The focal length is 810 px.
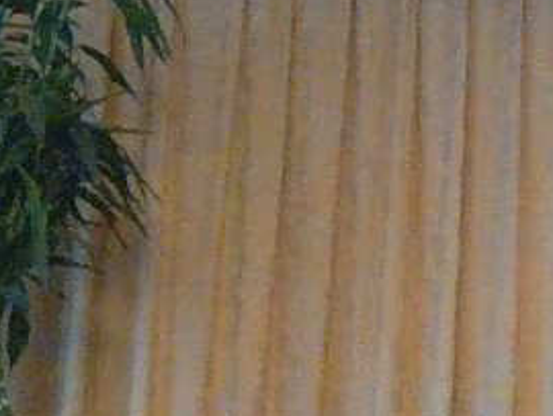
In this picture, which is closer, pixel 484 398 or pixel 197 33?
pixel 484 398

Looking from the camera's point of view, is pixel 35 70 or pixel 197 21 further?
pixel 197 21

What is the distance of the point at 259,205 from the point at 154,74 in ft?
1.647

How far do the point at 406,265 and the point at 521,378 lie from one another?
0.463 meters

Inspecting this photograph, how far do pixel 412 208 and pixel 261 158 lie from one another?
471 millimetres

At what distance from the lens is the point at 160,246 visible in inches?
96.40

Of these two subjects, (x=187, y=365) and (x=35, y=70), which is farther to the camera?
(x=187, y=365)

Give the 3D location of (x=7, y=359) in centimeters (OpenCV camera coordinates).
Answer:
(-61.1, 35.4, 196.6)

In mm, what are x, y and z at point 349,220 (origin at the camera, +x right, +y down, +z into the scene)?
(215, 37, 2366)

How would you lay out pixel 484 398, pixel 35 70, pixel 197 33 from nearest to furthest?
pixel 35 70
pixel 484 398
pixel 197 33

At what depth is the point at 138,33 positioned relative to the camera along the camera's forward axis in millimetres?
2157

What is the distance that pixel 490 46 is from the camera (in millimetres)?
2391

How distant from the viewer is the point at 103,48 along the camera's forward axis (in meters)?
2.558

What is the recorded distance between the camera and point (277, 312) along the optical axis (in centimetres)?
235.3

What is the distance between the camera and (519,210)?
2.277m

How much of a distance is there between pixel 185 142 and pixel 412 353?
91.5 centimetres

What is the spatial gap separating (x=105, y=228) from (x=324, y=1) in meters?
0.938

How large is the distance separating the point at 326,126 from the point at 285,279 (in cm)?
47.1

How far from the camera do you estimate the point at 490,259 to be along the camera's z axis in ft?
7.429

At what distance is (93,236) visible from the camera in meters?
2.486

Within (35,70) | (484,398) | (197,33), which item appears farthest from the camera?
(197,33)

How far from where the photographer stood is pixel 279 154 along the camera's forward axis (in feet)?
8.011

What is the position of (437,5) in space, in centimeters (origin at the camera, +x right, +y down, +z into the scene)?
(48.6, -61.0, 244.9)
